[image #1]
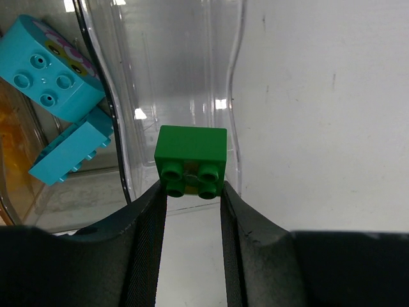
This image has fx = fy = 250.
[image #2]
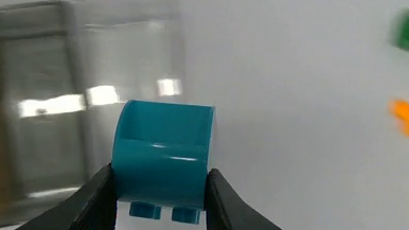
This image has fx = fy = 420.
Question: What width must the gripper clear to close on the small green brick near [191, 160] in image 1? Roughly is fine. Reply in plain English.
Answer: roughly 31 mm

